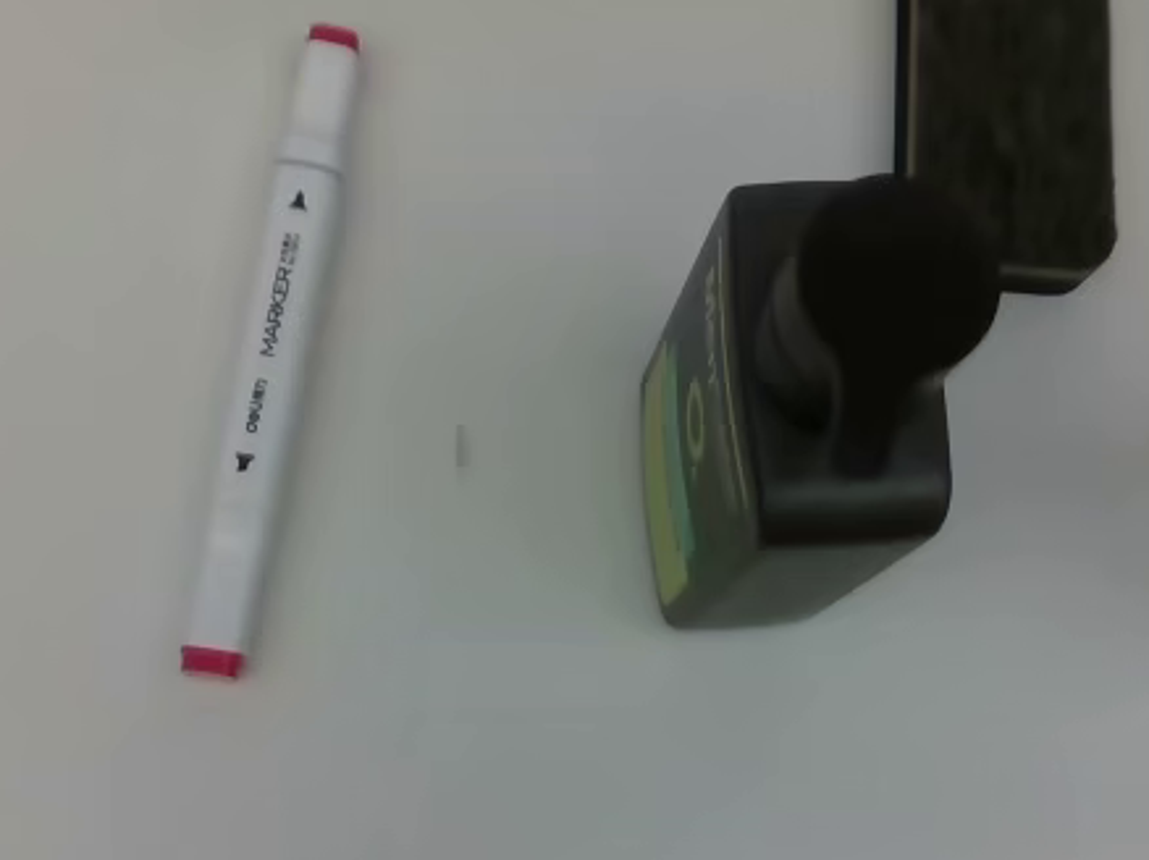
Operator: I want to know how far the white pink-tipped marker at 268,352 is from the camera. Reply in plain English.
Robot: Around 35.1 centimeters.
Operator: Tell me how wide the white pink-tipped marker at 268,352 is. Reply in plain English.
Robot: Close to 1.5 centimeters.
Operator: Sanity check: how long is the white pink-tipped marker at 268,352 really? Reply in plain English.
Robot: close to 15.0 centimeters
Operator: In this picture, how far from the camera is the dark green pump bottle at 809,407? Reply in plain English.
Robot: The depth is 25.5 centimeters.
